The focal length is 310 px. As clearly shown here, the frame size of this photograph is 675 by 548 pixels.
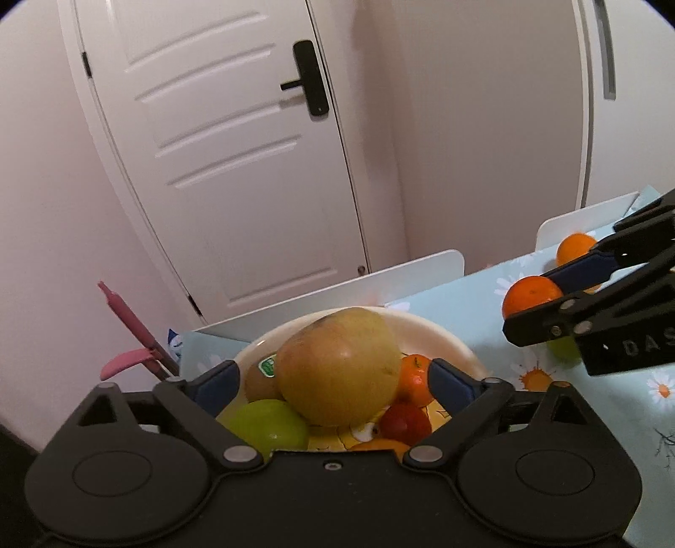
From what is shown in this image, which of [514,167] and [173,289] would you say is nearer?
[514,167]

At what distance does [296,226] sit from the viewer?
1170 mm

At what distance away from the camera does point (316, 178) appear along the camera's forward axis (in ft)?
3.533

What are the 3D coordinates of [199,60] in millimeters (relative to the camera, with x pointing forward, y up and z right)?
(735, 738, -429)

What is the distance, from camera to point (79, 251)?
2.132 feet

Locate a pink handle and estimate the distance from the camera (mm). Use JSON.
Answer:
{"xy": [127, 321], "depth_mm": 342}

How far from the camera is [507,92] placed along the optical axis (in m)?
0.421

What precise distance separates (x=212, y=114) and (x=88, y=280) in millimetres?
645

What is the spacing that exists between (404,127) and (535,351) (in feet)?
3.011

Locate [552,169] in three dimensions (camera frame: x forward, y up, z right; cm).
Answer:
(40.6, 20.5, 36.6)

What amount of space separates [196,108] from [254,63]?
23.8 cm

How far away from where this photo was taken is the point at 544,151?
16.00 inches

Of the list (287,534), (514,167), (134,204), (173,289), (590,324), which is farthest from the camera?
(173,289)

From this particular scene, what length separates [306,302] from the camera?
0.898 ft

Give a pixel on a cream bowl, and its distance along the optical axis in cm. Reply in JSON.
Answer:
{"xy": [443, 337], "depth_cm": 21.2}

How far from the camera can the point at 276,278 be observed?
128.6 centimetres

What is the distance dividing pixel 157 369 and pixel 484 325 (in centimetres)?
43.4

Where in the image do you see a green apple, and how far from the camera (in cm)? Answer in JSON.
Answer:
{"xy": [266, 424], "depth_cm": 16.4}

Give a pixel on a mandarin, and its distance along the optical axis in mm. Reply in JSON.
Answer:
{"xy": [530, 295], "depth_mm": 144}

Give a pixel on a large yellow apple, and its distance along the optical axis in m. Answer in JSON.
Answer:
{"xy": [340, 367], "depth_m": 0.141}

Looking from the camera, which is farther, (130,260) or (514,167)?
(130,260)

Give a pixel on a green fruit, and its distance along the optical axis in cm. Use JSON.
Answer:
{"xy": [563, 348], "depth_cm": 18.7}

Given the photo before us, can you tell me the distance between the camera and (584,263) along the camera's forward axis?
136mm
